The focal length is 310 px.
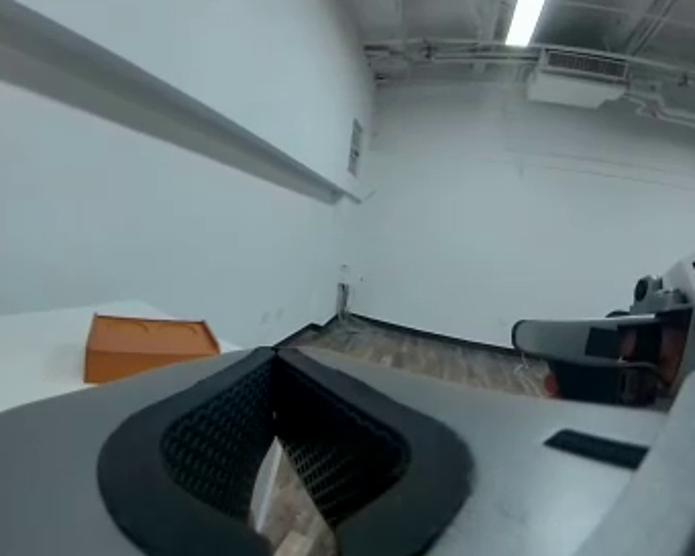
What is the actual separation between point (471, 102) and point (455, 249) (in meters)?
1.740

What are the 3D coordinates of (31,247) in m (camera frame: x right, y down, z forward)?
(-0.878, -0.032, 0.591)

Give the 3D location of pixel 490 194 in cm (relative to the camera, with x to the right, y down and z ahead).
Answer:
(164.1, -87.4, 337.8)

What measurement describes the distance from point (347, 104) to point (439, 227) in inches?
68.89

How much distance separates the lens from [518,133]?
126.51 inches

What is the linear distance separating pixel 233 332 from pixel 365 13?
284.8 centimetres

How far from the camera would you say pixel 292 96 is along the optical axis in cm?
152.5

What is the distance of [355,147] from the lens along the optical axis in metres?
2.971

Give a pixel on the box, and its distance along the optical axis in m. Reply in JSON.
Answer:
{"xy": [151, 345], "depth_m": 0.497}

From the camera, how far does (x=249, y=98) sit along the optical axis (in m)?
1.158

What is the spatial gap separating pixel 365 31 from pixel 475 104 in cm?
161.8

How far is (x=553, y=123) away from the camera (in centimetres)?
311.1

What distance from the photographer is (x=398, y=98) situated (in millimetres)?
3430

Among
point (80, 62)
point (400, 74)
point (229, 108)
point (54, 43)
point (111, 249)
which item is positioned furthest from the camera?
point (400, 74)

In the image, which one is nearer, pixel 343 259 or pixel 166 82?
pixel 166 82

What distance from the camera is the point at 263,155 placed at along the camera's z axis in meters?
1.648

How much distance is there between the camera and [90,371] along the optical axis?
1.339 feet

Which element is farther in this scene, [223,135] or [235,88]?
[223,135]
